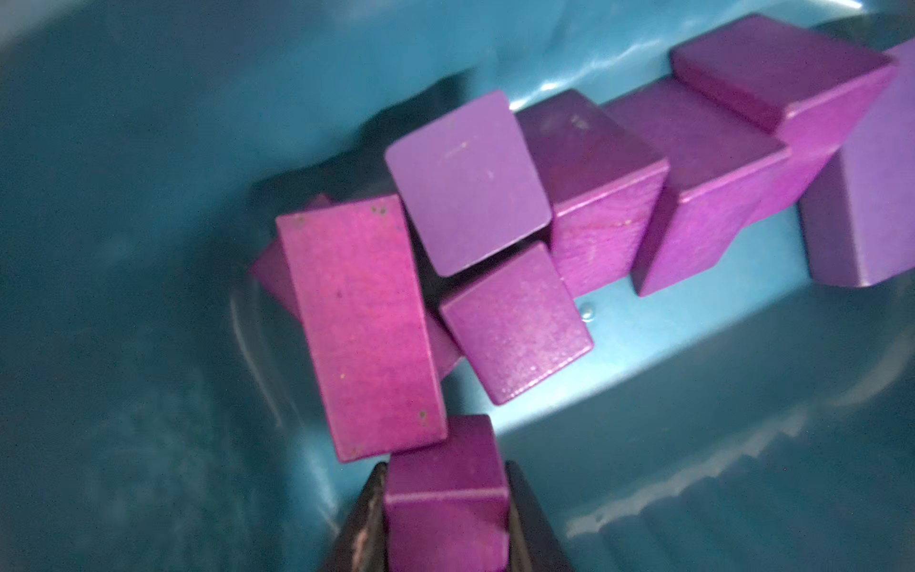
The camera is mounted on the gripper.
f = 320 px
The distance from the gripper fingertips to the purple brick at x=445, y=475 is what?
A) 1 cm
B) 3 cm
B)
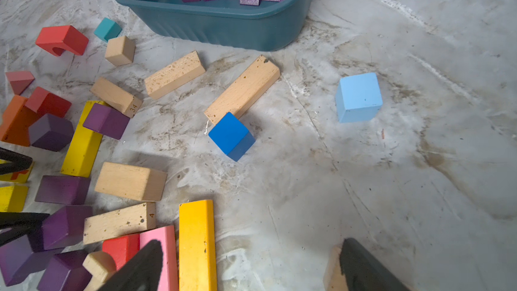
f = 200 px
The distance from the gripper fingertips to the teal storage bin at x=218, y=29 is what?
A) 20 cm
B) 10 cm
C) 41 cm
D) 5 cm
A)
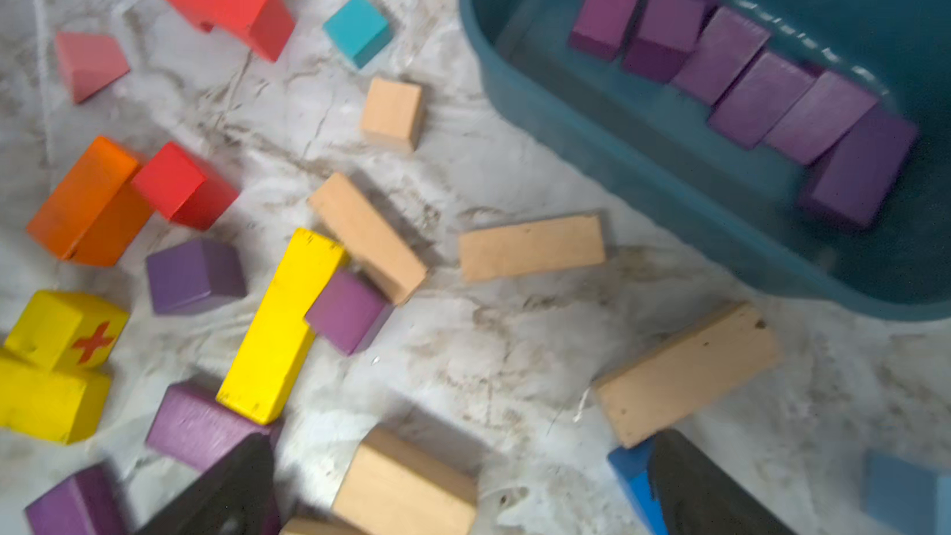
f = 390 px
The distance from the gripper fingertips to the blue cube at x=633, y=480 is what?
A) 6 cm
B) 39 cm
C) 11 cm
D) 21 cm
C)
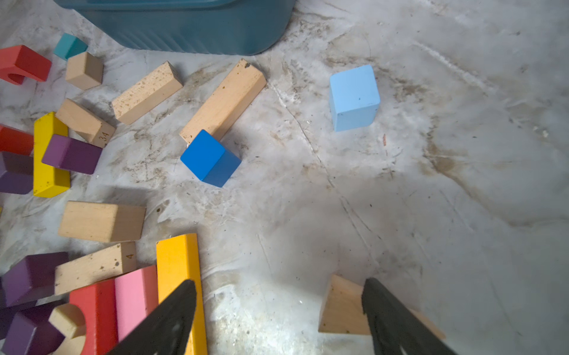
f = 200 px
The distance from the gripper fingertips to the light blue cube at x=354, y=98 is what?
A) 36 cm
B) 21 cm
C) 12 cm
C)
